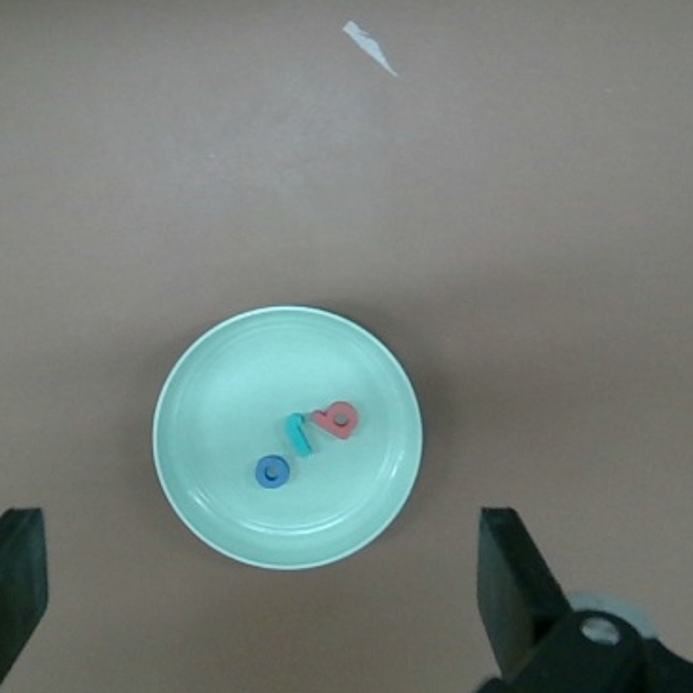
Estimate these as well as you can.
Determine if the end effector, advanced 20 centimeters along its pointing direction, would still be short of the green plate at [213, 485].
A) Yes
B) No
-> A
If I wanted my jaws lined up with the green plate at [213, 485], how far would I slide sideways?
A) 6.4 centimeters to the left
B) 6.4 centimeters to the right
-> A
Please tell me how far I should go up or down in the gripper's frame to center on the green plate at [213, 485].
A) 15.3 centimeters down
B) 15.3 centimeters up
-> A
